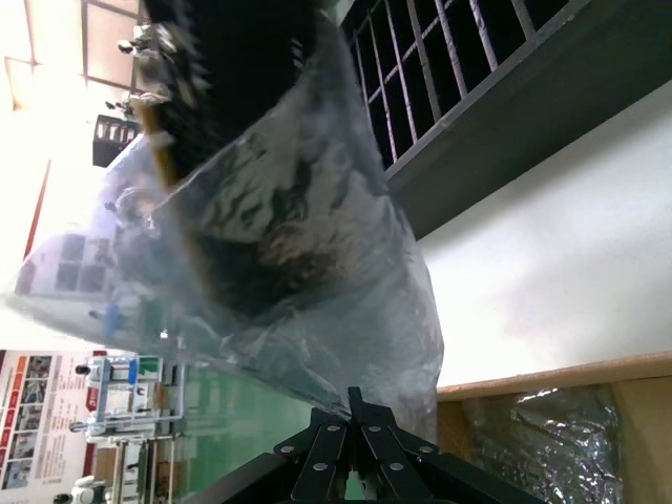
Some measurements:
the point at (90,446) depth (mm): 6004
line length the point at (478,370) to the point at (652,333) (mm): 195
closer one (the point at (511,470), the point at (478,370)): point at (511,470)
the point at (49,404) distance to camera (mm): 5930
